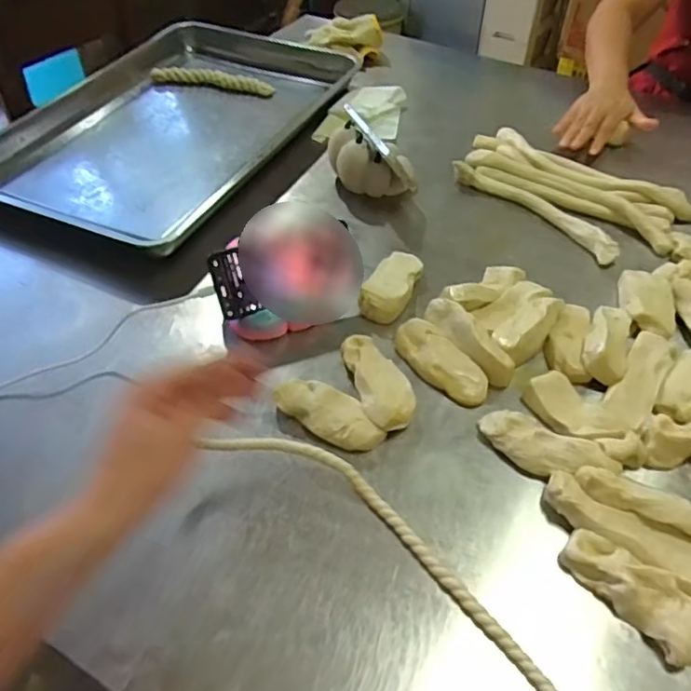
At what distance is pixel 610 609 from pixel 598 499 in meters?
0.089

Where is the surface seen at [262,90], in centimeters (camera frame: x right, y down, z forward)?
(-15.1, -46.2, 110.2)

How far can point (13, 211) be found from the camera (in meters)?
0.819

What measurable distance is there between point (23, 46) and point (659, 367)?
129.2 cm

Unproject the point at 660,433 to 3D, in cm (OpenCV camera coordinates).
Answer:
(29.5, 8.2, 56.9)

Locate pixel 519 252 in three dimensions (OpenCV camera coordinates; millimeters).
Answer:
(230, -123, 804)

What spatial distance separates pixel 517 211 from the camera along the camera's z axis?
0.882 m

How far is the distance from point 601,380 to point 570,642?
0.268 metres

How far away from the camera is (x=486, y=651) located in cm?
46.6

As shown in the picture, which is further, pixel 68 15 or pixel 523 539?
pixel 68 15

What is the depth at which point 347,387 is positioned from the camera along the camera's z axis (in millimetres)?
654

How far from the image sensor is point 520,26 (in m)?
2.195

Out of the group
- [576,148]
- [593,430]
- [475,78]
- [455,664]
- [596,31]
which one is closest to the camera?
[455,664]

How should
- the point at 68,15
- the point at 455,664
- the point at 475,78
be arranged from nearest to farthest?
the point at 455,664
the point at 68,15
the point at 475,78

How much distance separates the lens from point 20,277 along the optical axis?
79.0 cm

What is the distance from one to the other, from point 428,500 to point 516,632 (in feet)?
0.421

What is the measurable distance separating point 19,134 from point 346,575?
0.930 metres

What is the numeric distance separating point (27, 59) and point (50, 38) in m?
0.076

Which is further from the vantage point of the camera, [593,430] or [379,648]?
[593,430]

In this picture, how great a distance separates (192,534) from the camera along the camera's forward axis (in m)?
0.536

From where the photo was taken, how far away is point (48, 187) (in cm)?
94.5

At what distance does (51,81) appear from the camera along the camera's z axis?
135.3cm

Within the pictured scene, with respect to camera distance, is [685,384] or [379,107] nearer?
[685,384]
